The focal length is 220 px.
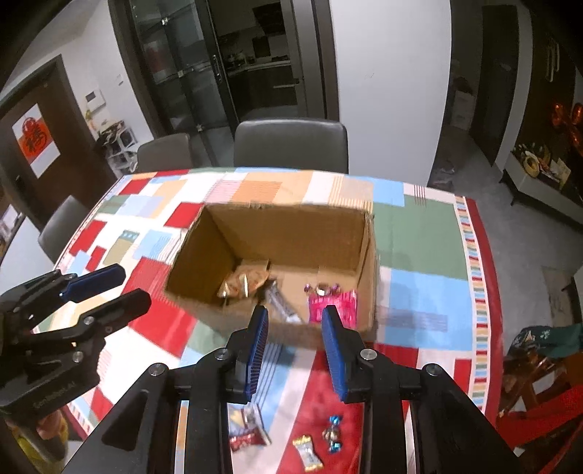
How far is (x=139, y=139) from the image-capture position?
1.54 meters

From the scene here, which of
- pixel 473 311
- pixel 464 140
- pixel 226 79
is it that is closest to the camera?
pixel 473 311

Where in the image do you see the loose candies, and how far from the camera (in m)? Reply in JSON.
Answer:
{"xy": [333, 436], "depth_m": 0.220}

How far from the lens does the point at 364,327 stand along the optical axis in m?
0.18

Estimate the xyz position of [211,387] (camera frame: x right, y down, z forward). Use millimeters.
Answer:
(-27, 45, 60)

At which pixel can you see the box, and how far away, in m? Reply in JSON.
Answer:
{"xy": [288, 233], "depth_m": 0.324}

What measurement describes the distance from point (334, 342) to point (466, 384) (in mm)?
335

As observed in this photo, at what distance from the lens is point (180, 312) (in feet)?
1.23

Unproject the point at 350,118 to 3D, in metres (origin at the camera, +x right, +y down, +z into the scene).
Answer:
(0.316, -0.749, 1.087)

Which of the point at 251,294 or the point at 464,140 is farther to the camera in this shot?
the point at 464,140

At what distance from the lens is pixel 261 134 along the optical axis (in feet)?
2.05

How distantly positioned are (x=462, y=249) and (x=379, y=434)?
46.7 centimetres

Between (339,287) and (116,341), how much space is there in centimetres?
48.0

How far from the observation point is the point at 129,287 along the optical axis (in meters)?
0.43

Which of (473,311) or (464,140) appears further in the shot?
(464,140)

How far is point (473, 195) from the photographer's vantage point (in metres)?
1.42

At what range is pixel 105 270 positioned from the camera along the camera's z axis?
127 millimetres

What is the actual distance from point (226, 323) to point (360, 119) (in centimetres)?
124.8

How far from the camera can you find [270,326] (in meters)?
0.21
